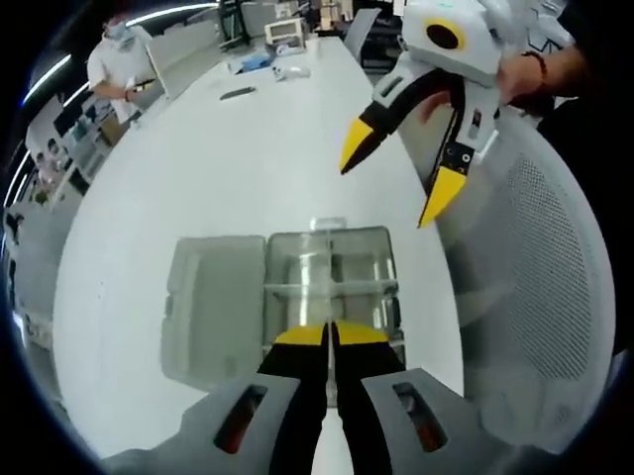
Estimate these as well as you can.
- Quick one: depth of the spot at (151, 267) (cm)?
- Roughly 24.2 cm.
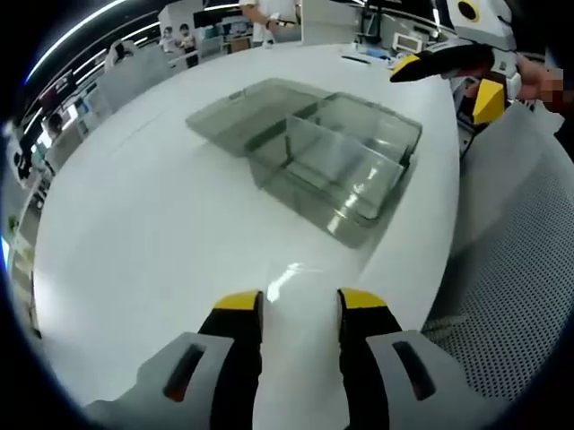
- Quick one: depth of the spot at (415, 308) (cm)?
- Roughly 11.0 cm.
